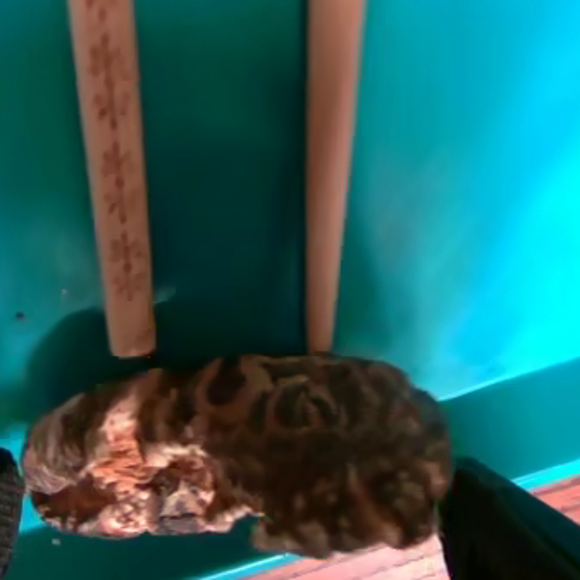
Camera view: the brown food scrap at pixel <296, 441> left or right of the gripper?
right
